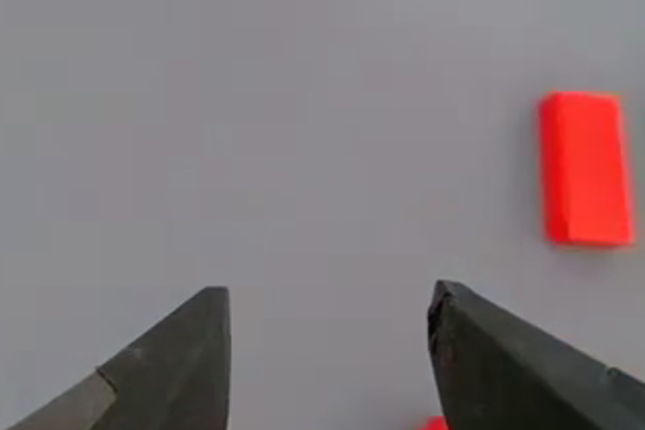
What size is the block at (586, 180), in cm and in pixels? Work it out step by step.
Real size ≈ 6.1 cm
Edge pixels: (582, 95), (590, 246)
Size in the image = √((590 - 582)² + (246 - 95)²) = 151 px
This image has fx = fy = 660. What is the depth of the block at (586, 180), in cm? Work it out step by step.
Depth = focal length × real size / size in the image = 660 × 6.1 / 151 = 26.7 cm
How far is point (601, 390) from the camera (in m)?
0.07
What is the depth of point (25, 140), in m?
0.21
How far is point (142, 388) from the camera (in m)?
0.07
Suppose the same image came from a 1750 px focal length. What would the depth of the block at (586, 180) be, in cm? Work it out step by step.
Depth = focal length × real size / size in the image = 1750 × 6.1 / 151 = 70.7 cm
